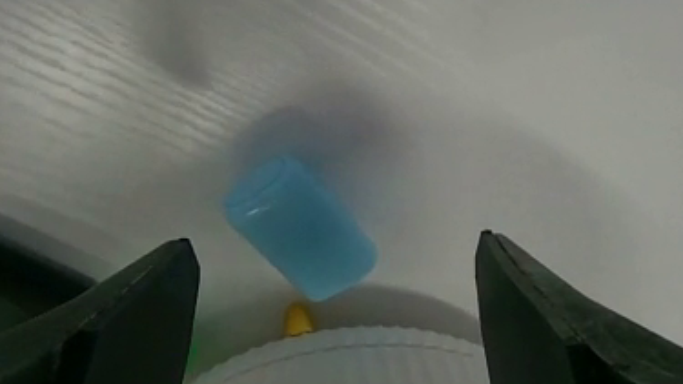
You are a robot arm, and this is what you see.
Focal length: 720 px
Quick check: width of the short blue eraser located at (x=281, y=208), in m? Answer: 0.024 m, roughly.
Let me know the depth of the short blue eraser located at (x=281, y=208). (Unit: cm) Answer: 18.0 cm.
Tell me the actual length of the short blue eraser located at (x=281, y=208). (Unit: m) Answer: Looks like 0.041 m.
